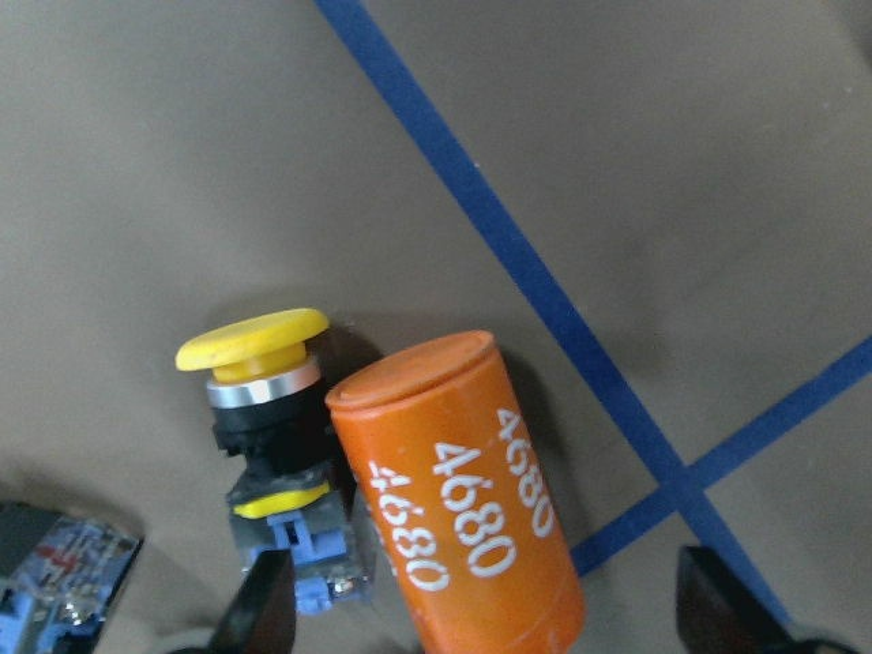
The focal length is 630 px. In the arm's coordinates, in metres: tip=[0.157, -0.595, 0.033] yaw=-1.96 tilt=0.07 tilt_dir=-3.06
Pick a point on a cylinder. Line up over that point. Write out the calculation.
Cylinder: pixel (428, 421)
Spot straight below the gripper: (488, 555)
Error right in the picture ~ -0.016 m
Error up in the picture ~ 0.038 m
Picture right, in the arm's axes = (cos(yaw), sin(yaw)) = (cos(-1.96), sin(-1.96)) = (-0.379, -0.925)
Picture up, in the arm's axes = (-sin(yaw), cos(yaw)) = (0.925, -0.379)
Move = error right * picture right + error up * picture up = -0.016 * (-0.379, -0.925) + 0.038 * (0.925, -0.379) = (0.041, 0.000) m
Target = tip + move = (0.157, -0.595) + (0.041, 0.000) = (0.198, -0.595) m
Distance to move = sqrt(0.041**2 + 0.000**2) = 0.041 m
Already lined up (within 0.02 m)? 0.041 >= 0.02, so no
